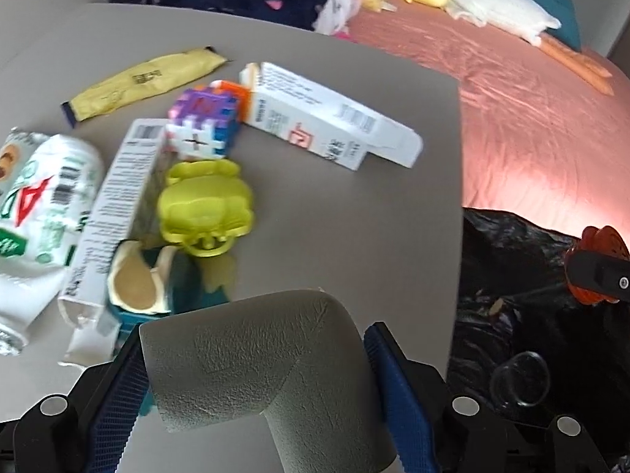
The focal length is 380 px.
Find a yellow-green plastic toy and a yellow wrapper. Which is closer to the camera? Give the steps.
Yellow-green plastic toy: at (204, 204), depth ≈ 20.6 cm
Yellow wrapper: at (149, 79), depth ≈ 28.8 cm
Comparison: 20.6 < 28.8
Closer to the camera: yellow-green plastic toy
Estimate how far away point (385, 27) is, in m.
0.947
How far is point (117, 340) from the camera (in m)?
0.193
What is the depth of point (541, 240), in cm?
36.0
